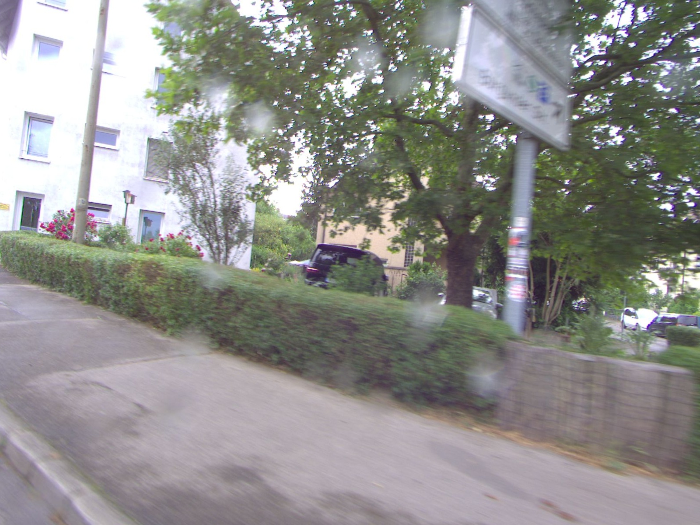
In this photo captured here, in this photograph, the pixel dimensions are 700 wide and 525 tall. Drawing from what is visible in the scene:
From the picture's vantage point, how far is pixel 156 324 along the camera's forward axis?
6.96 metres

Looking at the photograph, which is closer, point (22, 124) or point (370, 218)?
point (370, 218)

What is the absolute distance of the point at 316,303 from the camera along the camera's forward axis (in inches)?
190

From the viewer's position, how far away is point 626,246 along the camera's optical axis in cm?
622

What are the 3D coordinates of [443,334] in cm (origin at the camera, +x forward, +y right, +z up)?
(417, 91, -67)

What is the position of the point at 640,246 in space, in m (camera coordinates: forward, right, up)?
(6.88, 4.59, 0.24)

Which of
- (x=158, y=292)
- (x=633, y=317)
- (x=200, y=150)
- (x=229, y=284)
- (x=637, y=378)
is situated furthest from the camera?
(x=633, y=317)

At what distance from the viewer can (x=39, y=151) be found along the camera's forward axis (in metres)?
15.8

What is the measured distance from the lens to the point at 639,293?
10177 millimetres

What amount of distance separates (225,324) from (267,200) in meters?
5.98

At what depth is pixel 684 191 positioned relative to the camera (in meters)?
6.87

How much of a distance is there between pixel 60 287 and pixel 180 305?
492 cm

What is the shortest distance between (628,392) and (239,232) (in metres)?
8.14

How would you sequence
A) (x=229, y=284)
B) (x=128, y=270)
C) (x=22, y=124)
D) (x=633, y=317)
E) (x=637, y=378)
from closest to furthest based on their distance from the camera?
(x=637, y=378), (x=229, y=284), (x=128, y=270), (x=22, y=124), (x=633, y=317)

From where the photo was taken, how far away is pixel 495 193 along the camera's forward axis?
684 cm

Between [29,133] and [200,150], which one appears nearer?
[200,150]

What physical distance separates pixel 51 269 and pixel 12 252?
3.19 meters

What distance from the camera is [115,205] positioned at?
16.3m

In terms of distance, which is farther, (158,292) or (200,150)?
(200,150)

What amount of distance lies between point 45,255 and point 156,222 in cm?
774

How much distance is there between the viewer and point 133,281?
23.3ft

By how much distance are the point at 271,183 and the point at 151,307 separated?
16.5 ft

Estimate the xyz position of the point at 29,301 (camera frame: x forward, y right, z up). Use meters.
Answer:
(7.82, -5.85, -0.69)
